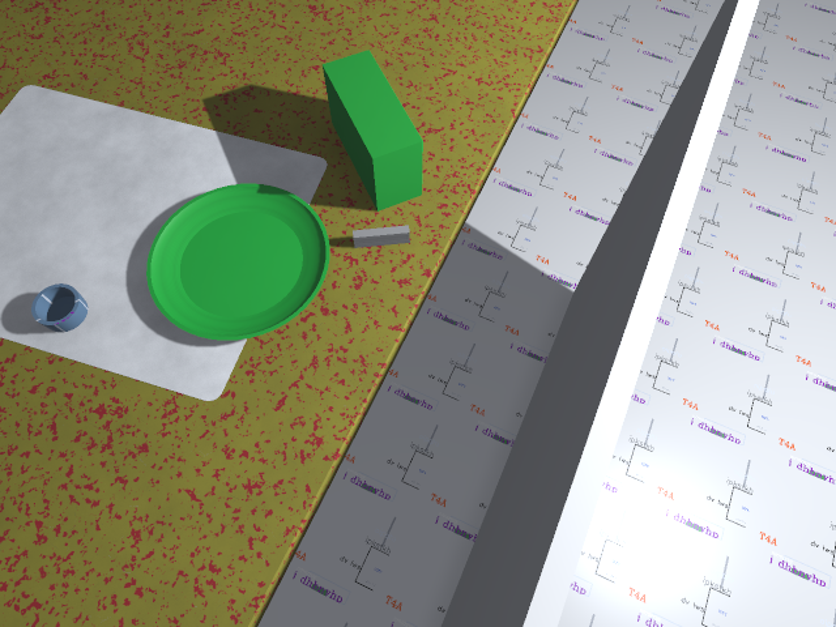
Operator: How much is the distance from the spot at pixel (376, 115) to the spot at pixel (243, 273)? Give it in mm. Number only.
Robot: 217
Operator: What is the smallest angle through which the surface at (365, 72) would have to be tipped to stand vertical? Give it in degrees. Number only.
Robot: 90
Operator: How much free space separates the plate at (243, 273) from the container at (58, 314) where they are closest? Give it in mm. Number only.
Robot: 66
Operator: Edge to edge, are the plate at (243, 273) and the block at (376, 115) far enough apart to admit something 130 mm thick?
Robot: No.
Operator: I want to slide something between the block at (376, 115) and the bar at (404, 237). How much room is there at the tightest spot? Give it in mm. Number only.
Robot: 36
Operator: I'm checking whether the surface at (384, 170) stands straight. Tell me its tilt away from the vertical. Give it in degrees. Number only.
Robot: 0
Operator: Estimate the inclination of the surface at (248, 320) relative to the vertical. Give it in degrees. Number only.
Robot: 73
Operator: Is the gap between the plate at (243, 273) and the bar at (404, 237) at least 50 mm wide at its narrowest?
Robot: No.
